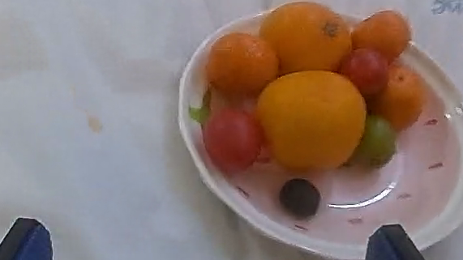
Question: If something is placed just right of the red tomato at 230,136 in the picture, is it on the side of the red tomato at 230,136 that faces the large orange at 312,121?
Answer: yes

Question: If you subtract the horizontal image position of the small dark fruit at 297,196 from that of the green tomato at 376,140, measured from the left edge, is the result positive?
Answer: yes

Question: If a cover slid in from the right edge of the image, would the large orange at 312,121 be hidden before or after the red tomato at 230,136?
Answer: before

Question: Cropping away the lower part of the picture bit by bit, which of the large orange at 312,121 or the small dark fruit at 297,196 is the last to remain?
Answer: the large orange

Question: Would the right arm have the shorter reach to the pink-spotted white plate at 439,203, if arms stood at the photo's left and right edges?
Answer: yes

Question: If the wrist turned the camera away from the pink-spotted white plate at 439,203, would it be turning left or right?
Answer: left

